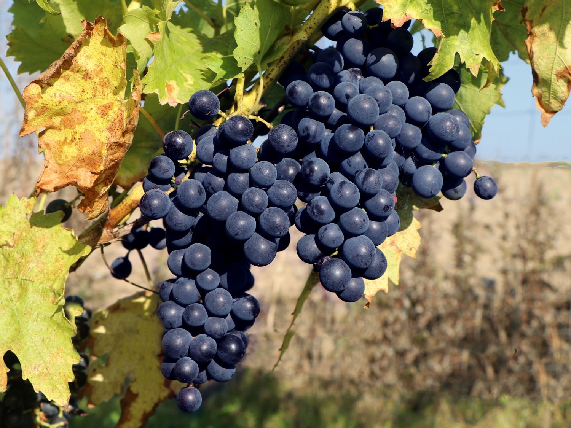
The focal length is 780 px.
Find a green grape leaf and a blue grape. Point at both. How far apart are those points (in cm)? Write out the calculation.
Green grape leaf: pixel (401, 239), depth: about 41.1 cm
Blue grape: pixel (334, 275), depth: about 34.7 cm
Gap in the image plane: about 4.1 cm
Depth gap = 41.1 - 34.7 = 6.4 cm
Straight-line distance = sqrt(gap in the image plane^2 + depth gap^2) = sqrt(4.1^2 + 6.4^2) = 7.6 cm
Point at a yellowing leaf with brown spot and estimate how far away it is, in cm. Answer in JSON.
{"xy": [83, 116], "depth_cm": 36.5}
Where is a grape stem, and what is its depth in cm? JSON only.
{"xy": [124, 278], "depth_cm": 45.4}
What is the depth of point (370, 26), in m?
0.384
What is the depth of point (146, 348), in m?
0.475
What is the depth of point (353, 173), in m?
0.359
